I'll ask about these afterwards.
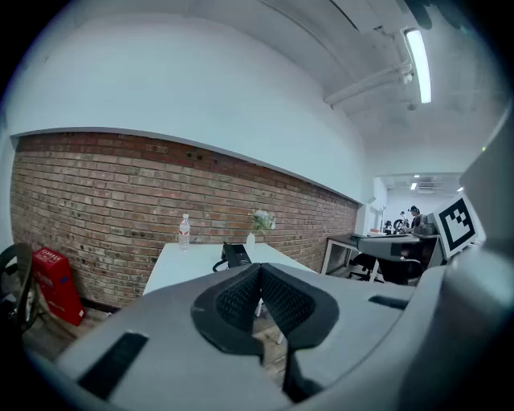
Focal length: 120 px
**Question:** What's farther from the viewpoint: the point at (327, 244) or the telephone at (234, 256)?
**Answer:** point at (327, 244)

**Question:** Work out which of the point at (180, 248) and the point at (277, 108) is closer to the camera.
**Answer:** point at (180, 248)

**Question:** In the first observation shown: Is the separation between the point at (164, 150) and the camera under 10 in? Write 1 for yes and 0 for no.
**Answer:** 0

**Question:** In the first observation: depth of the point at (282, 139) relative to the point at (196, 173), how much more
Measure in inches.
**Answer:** 7.2

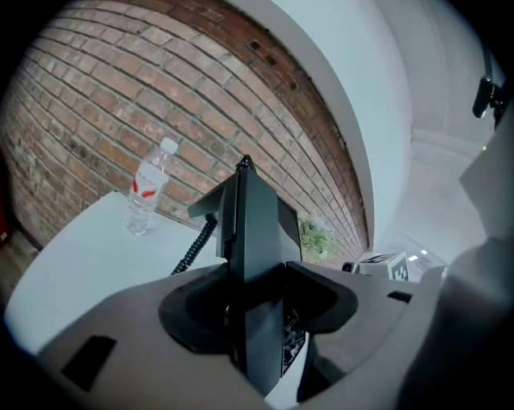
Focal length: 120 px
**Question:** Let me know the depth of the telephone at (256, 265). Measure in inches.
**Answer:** 3.5

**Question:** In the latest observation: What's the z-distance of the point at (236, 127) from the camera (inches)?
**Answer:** 13.1

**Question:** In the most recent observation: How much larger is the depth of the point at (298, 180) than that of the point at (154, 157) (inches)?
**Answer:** 12.6

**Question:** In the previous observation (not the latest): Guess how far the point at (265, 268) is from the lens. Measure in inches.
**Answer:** 3.8

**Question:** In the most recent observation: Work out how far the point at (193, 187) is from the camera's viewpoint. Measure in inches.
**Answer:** 14.0

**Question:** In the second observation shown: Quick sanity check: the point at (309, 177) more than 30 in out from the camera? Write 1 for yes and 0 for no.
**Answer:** 0

